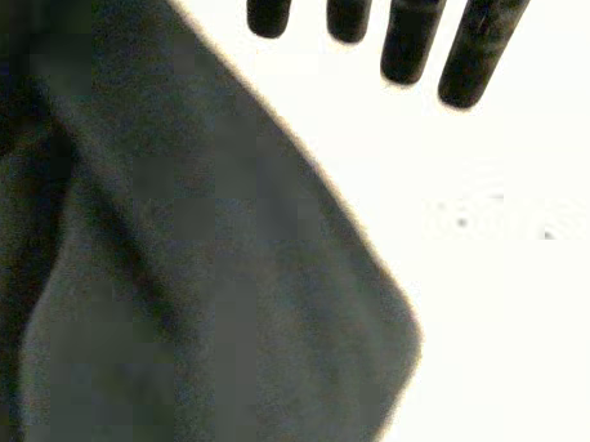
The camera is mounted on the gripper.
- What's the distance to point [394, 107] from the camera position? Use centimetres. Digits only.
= 51.3
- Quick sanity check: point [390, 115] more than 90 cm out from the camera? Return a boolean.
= false
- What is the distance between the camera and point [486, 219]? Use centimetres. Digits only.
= 48.7
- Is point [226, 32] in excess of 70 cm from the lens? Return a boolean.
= false
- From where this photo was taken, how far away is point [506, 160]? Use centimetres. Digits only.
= 49.1
